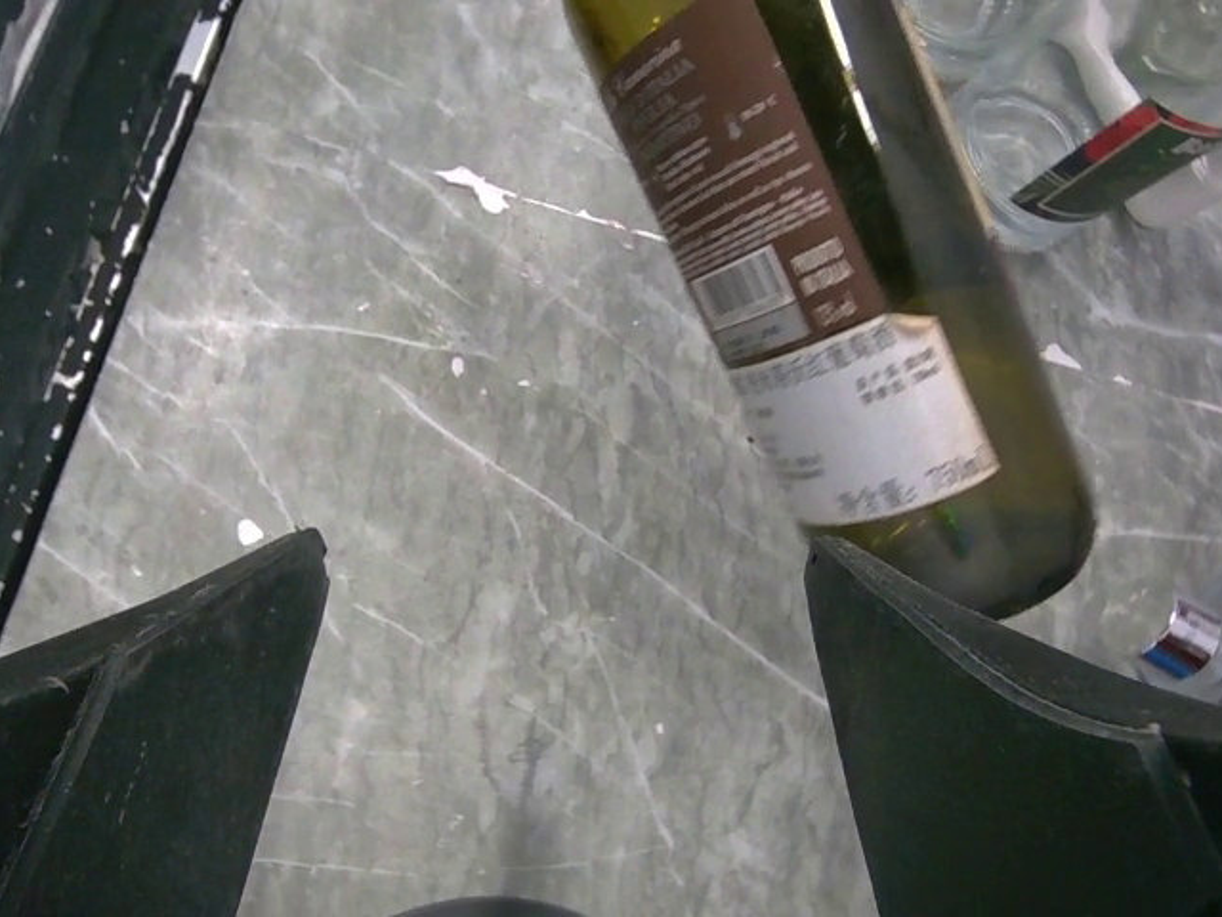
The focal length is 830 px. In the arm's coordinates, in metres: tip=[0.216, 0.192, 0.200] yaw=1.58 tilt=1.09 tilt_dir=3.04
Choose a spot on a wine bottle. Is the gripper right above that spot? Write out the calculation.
Wine bottle: pixel (787, 134)
Spot straight below the gripper: (486, 599)
Error right in the picture ≈ 0.050 m
Error up in the picture ≈ 0.093 m
Picture right, in the arm's axes = (cos(yaw), sin(yaw)) = (cos(1.58), sin(1.58)) = (-0.009, 1.000)
Picture up, in the arm's axes = (-sin(yaw), cos(yaw)) = (-1.000, -0.009)
Move = error right * picture right + error up * picture up = 0.050 * (-0.009, 1.000) + 0.093 * (-1.000, -0.009) = (-0.093, 0.049) m
New position = tip + move = (0.216, 0.192) + (-0.093, 0.049) = (0.123, 0.241) m
Length of the move = sqrt((-0.093)^2 + 0.049^2) = 0.105 m
Lined up (within 0.02 m)? 0.105 >= 0.02, so no
